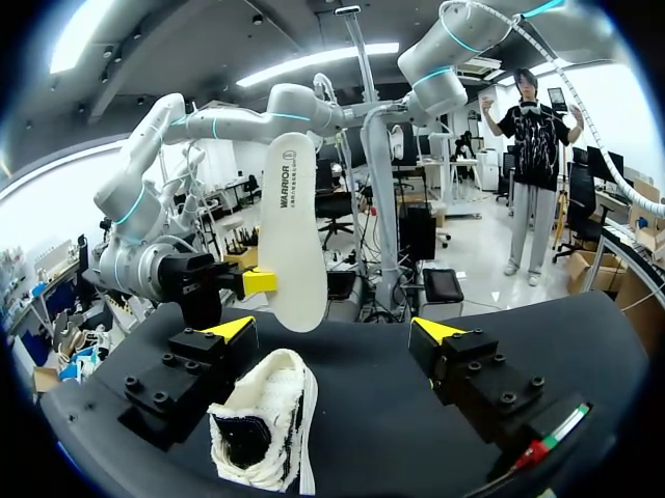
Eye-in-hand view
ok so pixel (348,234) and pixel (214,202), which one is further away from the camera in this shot Pixel (348,234).
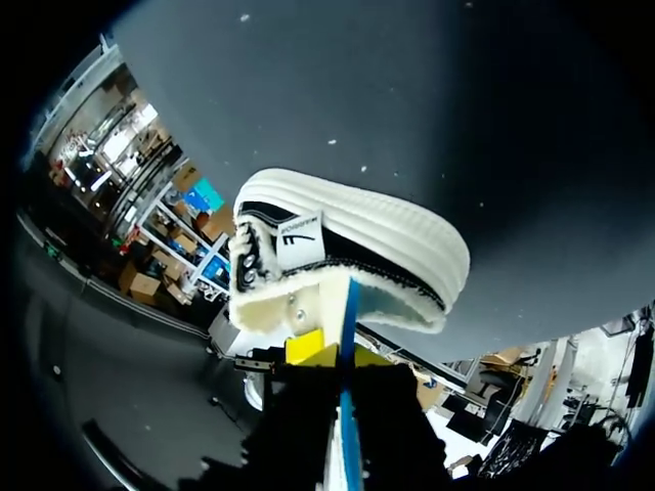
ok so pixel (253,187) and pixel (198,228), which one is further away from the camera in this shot Pixel (198,228).
